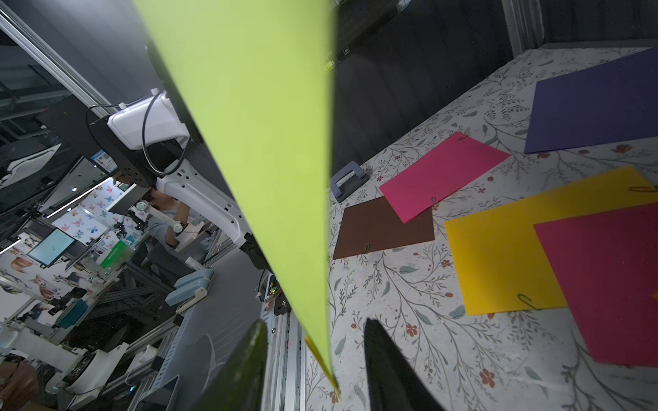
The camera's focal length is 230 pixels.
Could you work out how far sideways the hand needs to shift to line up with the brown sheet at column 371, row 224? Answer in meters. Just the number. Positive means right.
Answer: 0.11
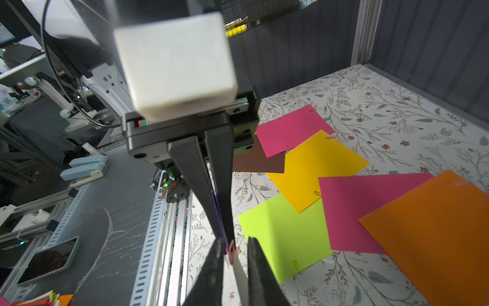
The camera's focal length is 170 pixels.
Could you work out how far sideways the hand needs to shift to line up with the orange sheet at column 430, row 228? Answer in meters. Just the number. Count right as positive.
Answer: 0.33
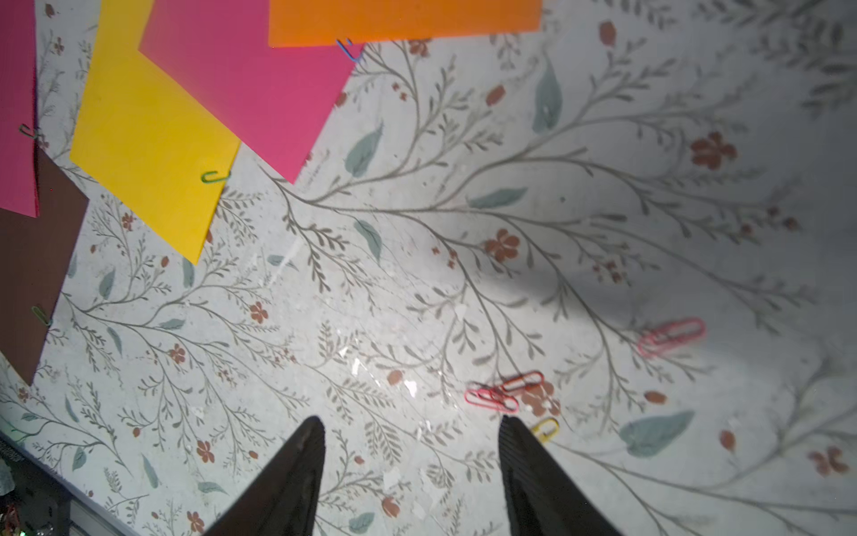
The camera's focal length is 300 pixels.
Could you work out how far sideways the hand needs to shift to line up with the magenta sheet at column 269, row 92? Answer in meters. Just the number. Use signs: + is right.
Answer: -0.09
